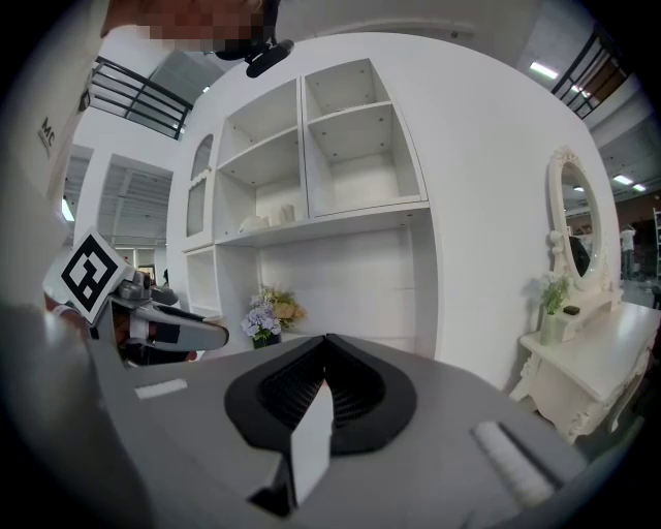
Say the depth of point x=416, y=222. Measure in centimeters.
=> 45.2 cm from the camera.
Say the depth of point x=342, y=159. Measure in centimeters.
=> 60.8 cm from the camera.
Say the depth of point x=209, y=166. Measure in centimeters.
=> 53.1 cm from the camera.
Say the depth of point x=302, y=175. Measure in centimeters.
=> 40.6 cm from the camera.
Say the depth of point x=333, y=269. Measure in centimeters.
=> 65.8 cm from the camera.
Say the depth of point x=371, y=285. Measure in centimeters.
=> 61.2 cm from the camera.
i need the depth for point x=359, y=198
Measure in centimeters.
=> 60.4 cm from the camera.
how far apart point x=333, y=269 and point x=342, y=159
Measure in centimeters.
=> Roughly 47.9 cm.
